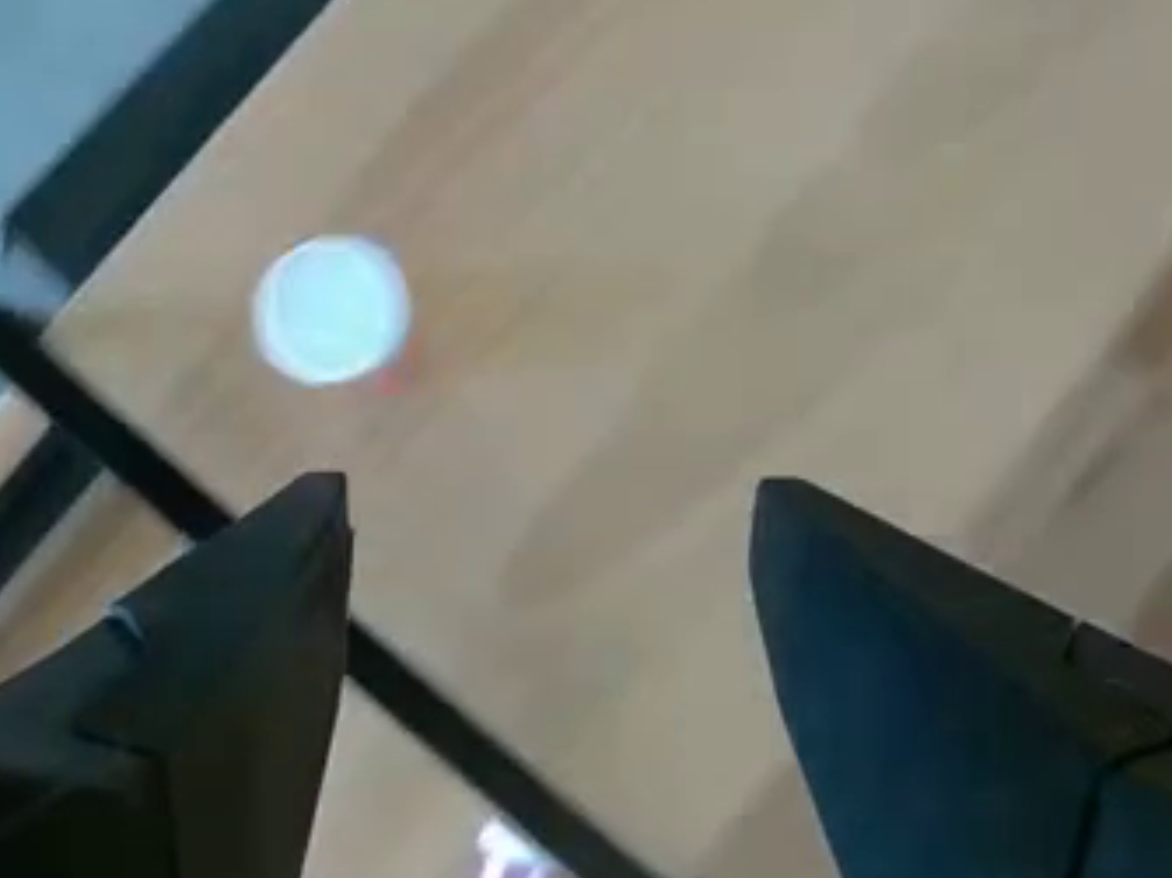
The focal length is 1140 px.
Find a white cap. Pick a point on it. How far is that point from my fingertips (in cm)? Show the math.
Where the fingertips would meet: pixel (574, 533), depth ≈ 11.0 cm
White cap: pixel (334, 288), depth ≈ 20.8 cm
Ahead = object depth − fingertip depth = 20.8 − 11.0 = 9.8 cm
Right of the fingertips ≈ -3.5 cm
Down from the fingertips ≈ -2.7 cm
Straight-line distance = √(ahead² + right² + down²) = √(9.8² + (-3.5)² + (-2.7)²) = 10.8 cm
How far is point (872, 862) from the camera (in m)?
0.083
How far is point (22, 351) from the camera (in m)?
0.244
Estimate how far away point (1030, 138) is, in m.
0.271
